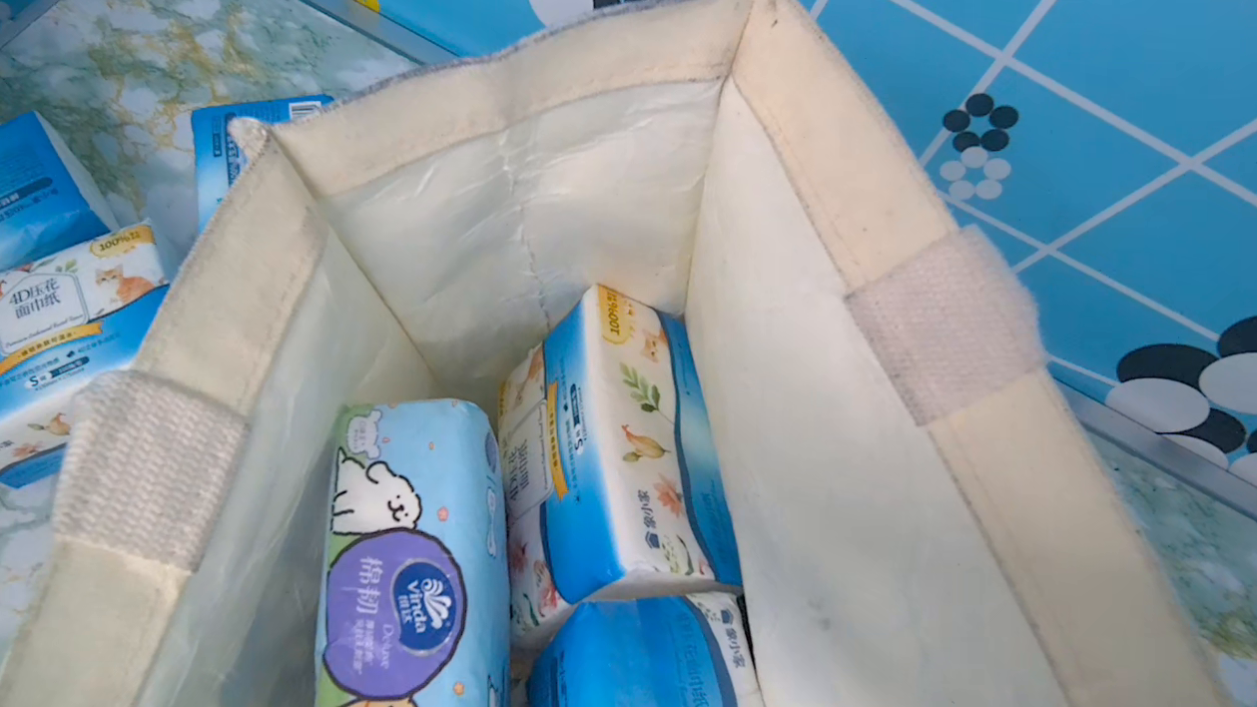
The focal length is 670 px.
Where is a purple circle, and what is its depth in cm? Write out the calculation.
Pixel: (395, 586)
Endpoints: (326, 611), (464, 617)
Apparent size = √((464 − 326)² + (617 − 611)²) = 138 px
Real size ≈ 3.7 cm
Distance = focal length × real size / apparent size = 670 × 3.7 / 138 = 18.0 cm
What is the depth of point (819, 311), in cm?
18.6
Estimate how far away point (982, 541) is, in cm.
15.3
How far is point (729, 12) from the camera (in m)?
0.19
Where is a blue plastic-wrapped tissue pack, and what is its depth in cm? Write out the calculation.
Pixel: (415, 648)
Endpoints: (317, 636), (508, 640)
Apparent size = √((508 − 317)² + (640 − 636)²) = 191 px
Real size ≈ 5.2 cm
Distance = focal length × real size / apparent size = 670 × 5.2 / 191 = 18.2 cm
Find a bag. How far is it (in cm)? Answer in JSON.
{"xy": [668, 153], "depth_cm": 21.6}
